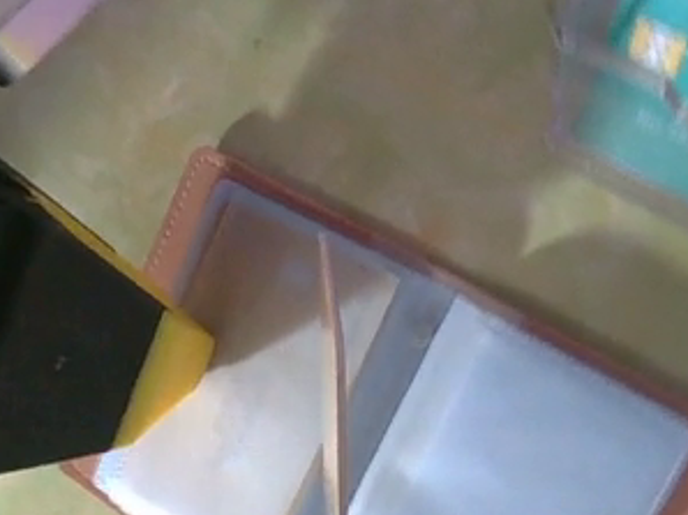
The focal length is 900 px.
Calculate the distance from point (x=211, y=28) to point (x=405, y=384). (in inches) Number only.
4.5

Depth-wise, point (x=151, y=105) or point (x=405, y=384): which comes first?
point (x=405, y=384)

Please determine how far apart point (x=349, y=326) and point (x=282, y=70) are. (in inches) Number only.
2.9

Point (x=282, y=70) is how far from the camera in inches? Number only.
9.6

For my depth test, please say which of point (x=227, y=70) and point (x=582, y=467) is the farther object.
point (x=227, y=70)

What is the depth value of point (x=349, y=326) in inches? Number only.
8.7

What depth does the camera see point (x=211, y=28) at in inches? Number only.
9.9

